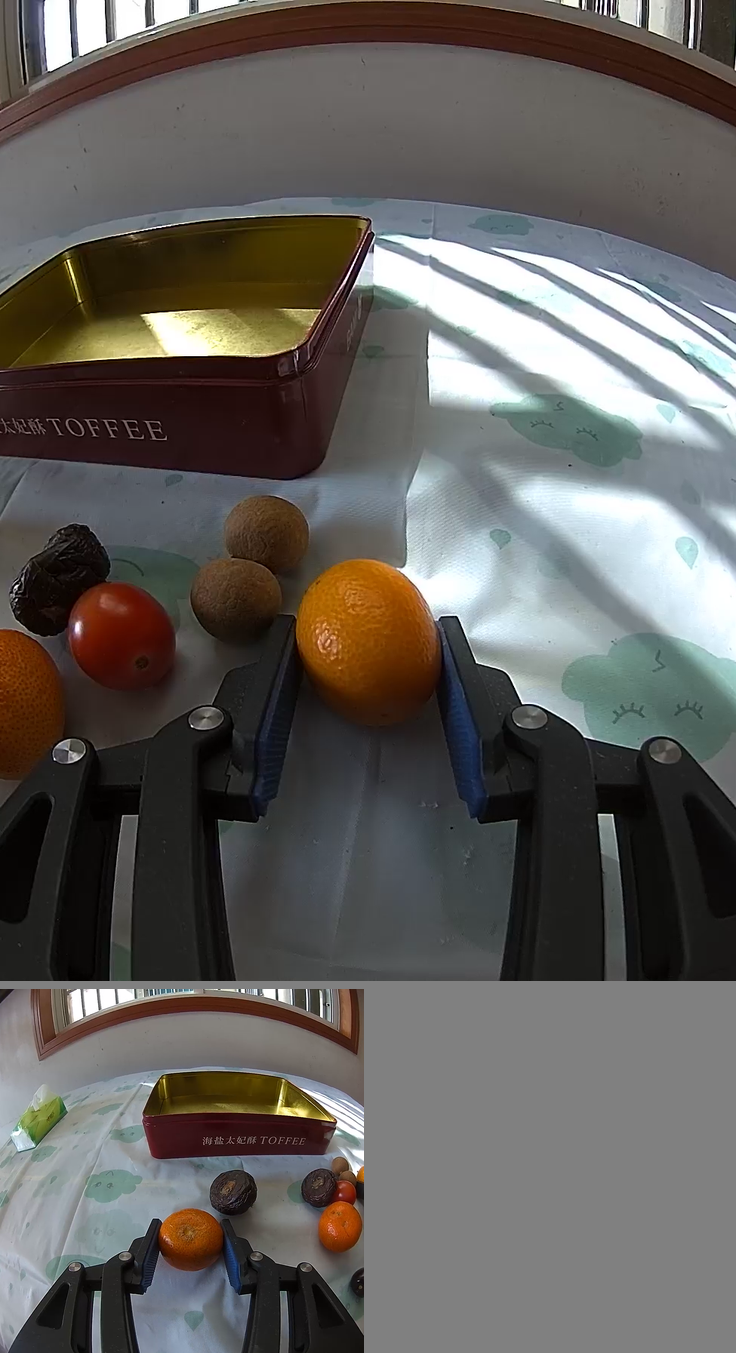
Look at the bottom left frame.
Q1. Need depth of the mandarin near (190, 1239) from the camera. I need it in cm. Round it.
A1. 9

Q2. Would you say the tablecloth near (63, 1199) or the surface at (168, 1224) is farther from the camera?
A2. tablecloth near (63, 1199)

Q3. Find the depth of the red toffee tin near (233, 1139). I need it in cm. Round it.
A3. 17

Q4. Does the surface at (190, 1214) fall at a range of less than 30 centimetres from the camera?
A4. Yes.

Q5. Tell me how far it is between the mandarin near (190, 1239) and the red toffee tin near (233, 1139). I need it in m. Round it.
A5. 0.11

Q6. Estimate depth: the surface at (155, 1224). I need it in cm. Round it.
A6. 11

